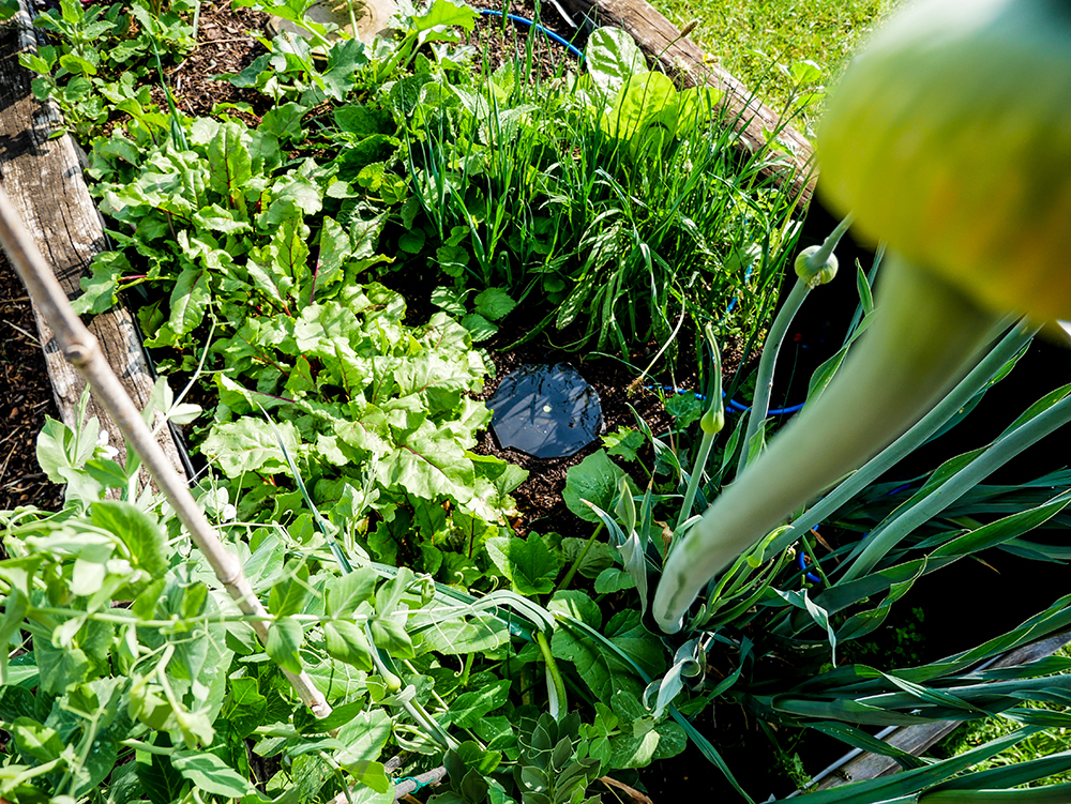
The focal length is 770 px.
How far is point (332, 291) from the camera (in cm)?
121.0
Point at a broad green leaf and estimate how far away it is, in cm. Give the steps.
Pixel: (250, 446)
Opposite edges: (201, 448), (297, 445)
Span in the image = √((297 − 201)² + (448 − 445)²) = 96 px
Real span ≈ 12.0 cm
Distance from the camera = focal length × real span ÷ span in the image = 770 × 12.0 ÷ 96 = 96.2 cm
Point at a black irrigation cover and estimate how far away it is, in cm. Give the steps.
Pixel: (545, 411)
Opposite edges: (487, 406), (601, 415)
Span in the image = √((601 − 487)² + (415 − 406)²) = 114 px
Real span ≈ 17.8 cm
Distance from the camera = focal length × real span ÷ span in the image = 770 × 17.8 ÷ 114 = 120.2 cm
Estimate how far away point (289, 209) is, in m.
1.206
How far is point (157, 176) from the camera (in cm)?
116.4
